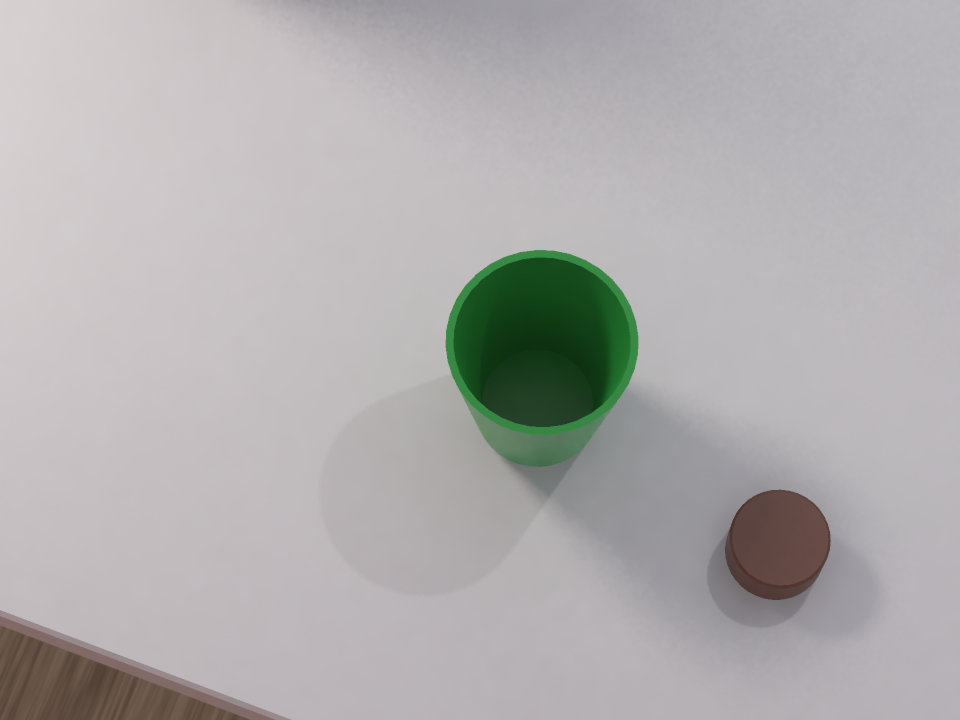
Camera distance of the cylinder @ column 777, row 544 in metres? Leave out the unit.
1.20

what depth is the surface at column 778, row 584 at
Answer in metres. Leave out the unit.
1.19

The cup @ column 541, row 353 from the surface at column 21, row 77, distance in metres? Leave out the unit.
0.25

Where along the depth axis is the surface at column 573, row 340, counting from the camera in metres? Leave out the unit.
1.22

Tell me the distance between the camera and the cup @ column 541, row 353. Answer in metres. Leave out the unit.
1.24

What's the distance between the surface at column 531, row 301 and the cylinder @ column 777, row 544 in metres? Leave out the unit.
0.14

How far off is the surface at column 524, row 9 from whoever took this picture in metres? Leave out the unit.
1.29

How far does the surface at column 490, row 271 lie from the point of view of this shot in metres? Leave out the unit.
1.16

